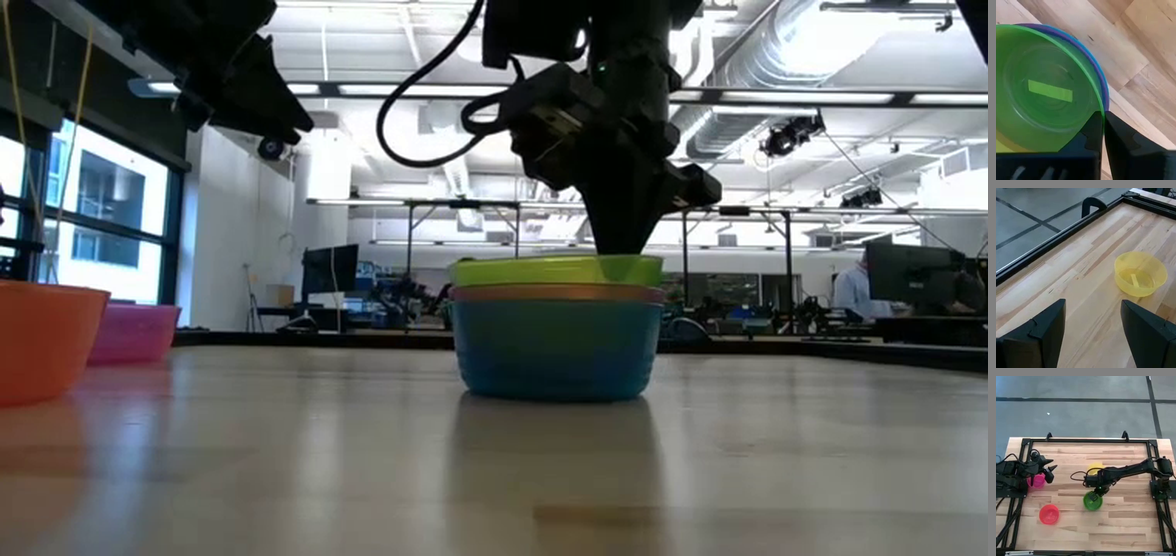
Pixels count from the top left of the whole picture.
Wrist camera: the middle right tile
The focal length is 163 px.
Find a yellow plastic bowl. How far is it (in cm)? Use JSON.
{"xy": [1140, 274], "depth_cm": 41.1}
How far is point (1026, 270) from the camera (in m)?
0.419
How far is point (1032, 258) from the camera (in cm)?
43.9
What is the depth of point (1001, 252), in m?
1.777
